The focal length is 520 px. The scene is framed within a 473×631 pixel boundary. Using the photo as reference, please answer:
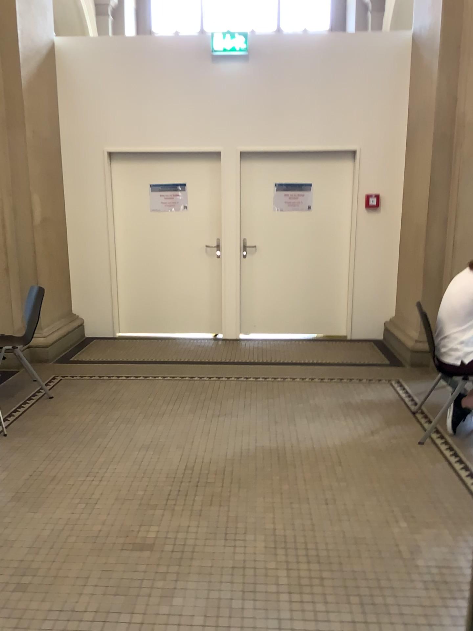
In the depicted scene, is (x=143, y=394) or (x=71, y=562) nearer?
(x=71, y=562)

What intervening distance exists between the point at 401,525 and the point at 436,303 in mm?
2774

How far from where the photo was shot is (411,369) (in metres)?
4.58

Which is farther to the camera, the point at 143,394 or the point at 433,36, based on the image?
the point at 433,36

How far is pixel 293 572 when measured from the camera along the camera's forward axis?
2.07 m

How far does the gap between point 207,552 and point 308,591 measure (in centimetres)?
45

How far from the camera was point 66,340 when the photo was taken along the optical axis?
4977 mm

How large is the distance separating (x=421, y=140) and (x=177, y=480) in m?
3.68

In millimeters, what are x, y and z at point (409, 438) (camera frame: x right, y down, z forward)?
(1062, 774, 3234)

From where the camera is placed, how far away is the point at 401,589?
1.97m

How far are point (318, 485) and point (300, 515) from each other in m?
0.29

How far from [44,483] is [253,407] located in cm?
157

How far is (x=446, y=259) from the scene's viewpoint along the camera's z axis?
455 centimetres

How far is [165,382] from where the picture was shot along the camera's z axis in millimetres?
4348

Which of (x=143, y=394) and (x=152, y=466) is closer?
(x=152, y=466)

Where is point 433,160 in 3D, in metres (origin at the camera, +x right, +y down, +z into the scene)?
(1.70, -1.33, 4.52)

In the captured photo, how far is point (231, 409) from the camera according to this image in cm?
376

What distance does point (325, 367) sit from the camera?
4676mm

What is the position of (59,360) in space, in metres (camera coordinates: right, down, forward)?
(-1.68, 0.43, 4.91)

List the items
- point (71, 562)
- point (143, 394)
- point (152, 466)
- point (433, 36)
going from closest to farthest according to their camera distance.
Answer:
point (71, 562) → point (152, 466) → point (143, 394) → point (433, 36)

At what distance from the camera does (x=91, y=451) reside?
3.09m

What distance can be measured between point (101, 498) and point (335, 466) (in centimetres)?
126

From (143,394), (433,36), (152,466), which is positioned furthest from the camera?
(433,36)
